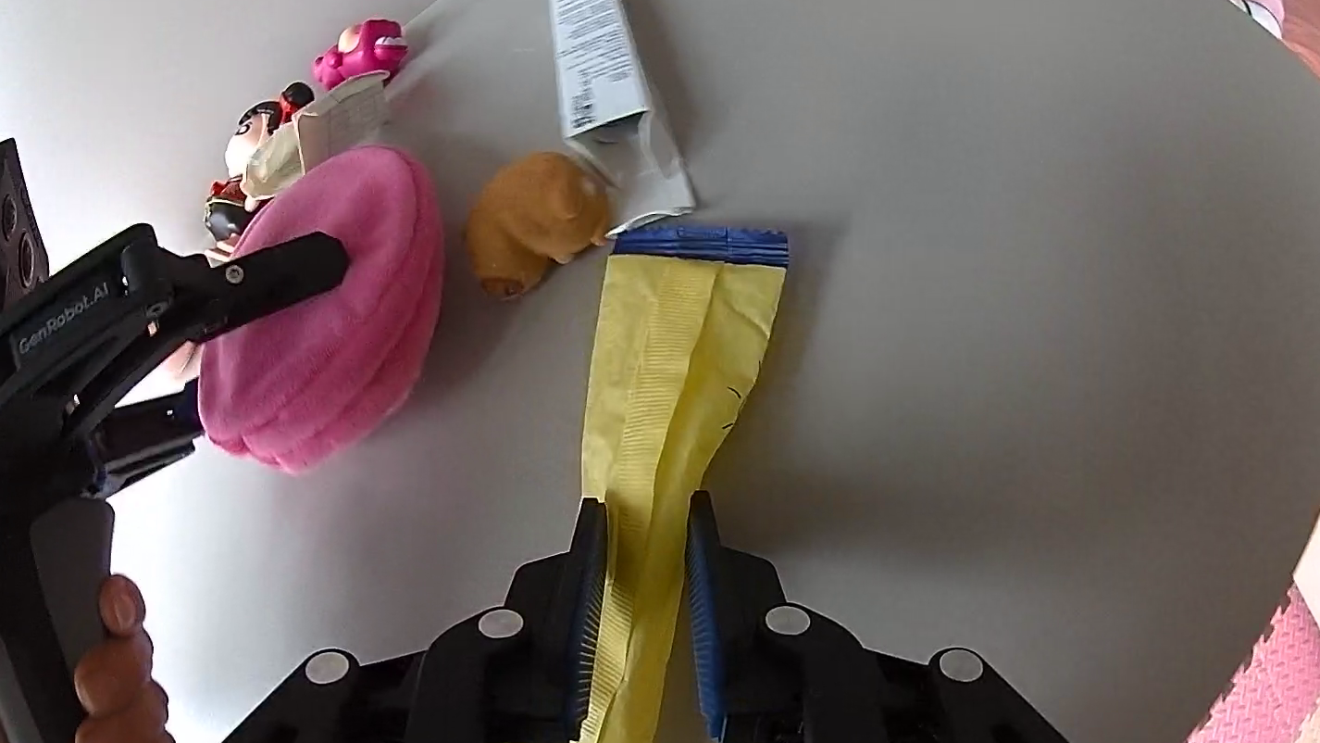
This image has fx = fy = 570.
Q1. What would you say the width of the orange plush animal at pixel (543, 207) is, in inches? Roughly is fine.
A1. around 2 inches

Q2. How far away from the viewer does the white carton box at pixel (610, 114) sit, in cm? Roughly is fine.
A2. around 16 centimetres

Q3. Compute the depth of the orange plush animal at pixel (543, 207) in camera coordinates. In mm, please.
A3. around 150 millimetres

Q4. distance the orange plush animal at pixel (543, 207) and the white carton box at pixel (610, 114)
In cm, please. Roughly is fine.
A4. around 4 centimetres

